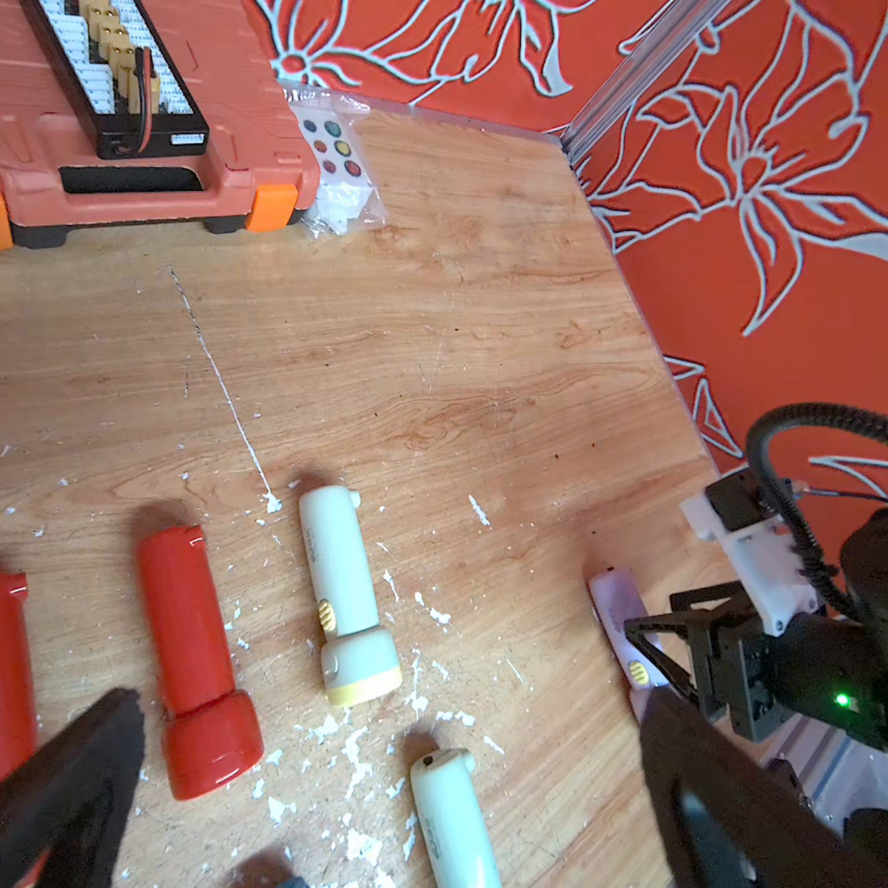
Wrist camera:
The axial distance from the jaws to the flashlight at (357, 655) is 13.8 centimetres.
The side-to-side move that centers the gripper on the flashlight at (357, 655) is 1.7 centimetres left.
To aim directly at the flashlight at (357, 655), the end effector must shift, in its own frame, down.
